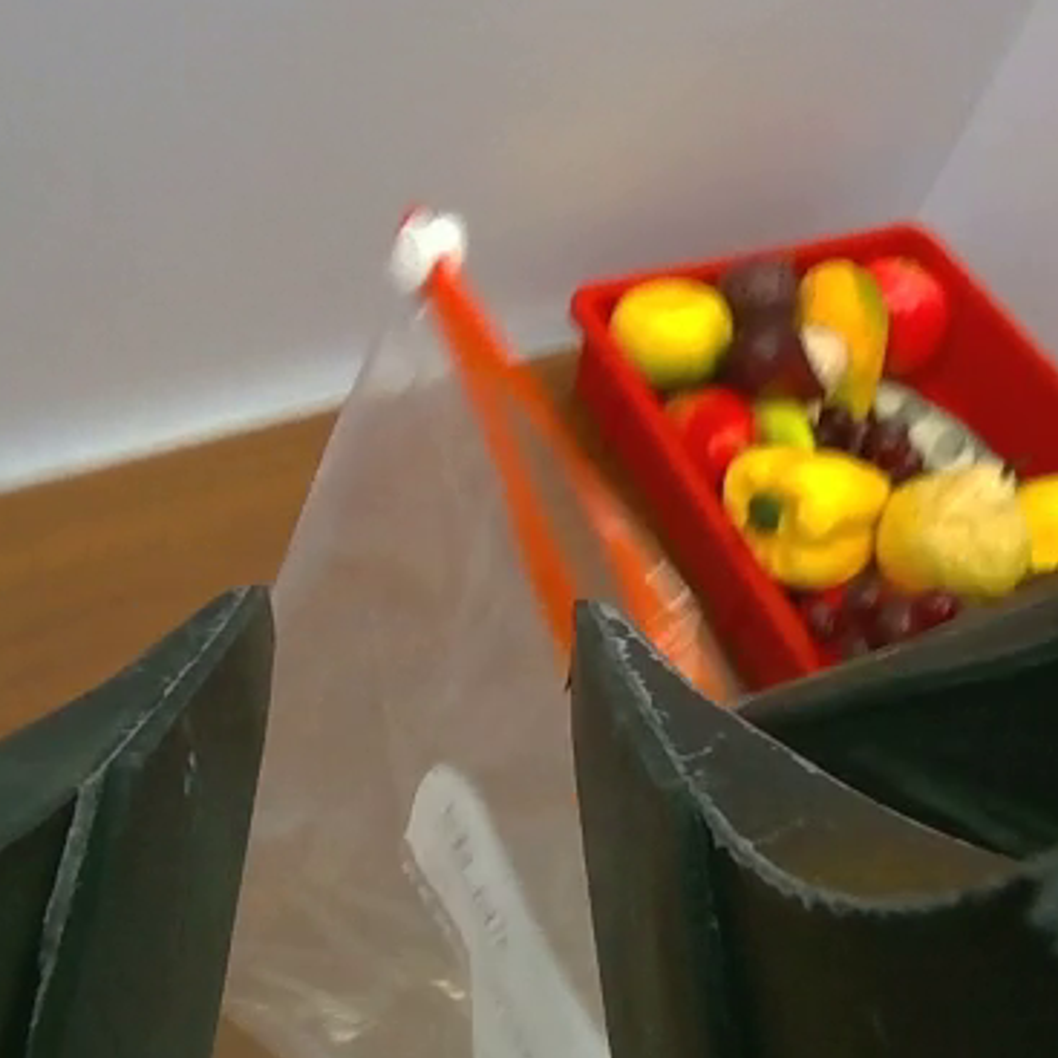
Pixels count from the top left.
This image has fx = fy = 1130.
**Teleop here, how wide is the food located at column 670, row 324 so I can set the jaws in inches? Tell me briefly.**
I'd estimate 2.7 inches.

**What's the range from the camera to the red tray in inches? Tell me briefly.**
Depth: 29.5 inches.

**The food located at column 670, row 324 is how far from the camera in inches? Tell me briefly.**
That's 26.1 inches.

